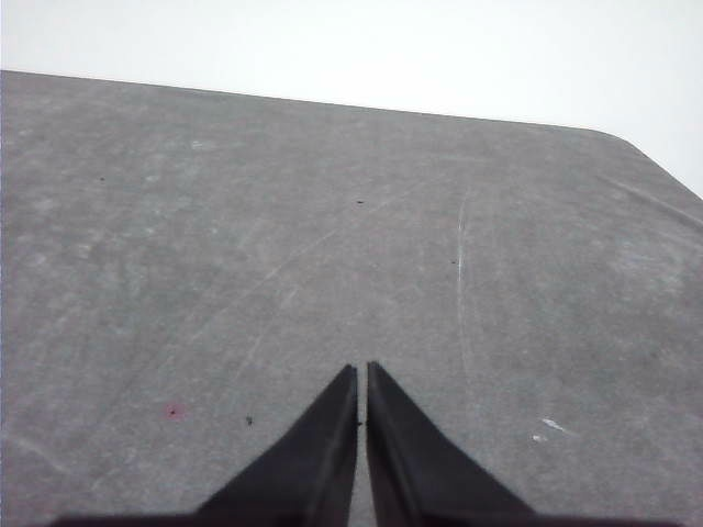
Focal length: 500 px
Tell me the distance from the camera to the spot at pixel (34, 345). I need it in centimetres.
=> 26.7 cm
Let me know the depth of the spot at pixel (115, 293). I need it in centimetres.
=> 31.0 cm
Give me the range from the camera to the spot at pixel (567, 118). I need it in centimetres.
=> 70.6 cm
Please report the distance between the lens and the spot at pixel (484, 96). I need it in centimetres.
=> 68.9 cm
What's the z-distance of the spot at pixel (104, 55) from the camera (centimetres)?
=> 65.5 cm
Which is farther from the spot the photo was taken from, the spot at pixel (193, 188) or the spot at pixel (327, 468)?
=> The spot at pixel (193, 188)
